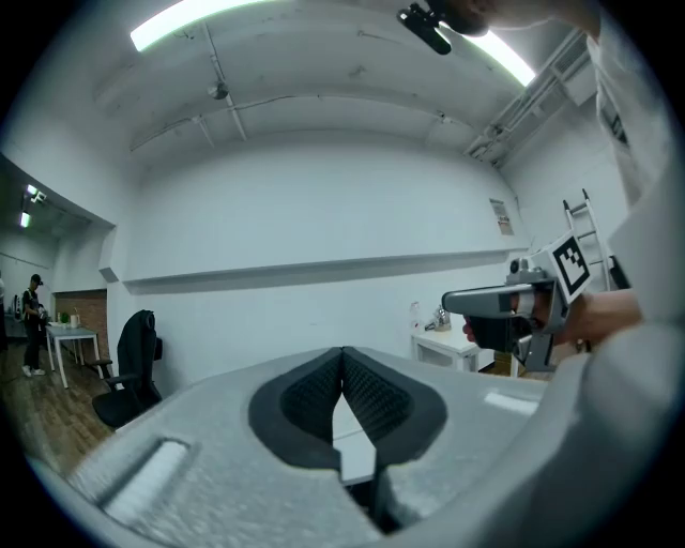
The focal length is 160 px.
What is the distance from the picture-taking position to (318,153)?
145.5 cm

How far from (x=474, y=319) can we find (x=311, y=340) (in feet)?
4.177

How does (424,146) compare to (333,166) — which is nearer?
(333,166)

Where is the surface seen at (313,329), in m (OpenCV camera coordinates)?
(-0.237, 0.480, 1.279)

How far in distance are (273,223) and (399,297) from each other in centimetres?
127.3

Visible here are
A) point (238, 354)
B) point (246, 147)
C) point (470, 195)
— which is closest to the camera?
point (238, 354)

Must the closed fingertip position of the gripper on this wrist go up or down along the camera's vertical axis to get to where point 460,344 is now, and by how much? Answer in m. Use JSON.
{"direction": "down", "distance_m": 0.413}

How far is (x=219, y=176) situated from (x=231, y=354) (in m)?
1.758

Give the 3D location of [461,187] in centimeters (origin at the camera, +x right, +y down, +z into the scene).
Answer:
(148.5, -103.4, 159.6)

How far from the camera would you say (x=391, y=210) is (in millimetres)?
1401

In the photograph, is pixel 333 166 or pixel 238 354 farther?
pixel 333 166

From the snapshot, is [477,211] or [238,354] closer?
[238,354]

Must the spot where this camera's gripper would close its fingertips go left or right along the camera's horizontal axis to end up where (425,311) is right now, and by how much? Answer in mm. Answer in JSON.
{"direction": "right", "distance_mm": 776}

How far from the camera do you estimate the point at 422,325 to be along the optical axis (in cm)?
130.3

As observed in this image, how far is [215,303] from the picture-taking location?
1226 mm

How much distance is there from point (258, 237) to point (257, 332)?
0.799 metres

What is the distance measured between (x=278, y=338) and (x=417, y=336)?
116.7 centimetres

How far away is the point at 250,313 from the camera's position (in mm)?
1249

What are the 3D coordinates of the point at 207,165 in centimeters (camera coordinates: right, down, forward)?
(-152.4, -120.1, 131.0)

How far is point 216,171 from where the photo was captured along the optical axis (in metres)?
1.306

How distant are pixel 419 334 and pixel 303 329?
995 millimetres

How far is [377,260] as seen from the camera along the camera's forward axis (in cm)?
140.4

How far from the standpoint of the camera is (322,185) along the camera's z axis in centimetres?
138.1

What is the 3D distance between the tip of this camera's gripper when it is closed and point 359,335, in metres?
1.297

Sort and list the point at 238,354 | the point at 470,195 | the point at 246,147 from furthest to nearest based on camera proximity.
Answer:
the point at 470,195 → the point at 246,147 → the point at 238,354

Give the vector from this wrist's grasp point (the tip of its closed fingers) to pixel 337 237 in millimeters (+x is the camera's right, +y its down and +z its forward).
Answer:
(-41, -332, 1185)

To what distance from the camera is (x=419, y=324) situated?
4.268 feet
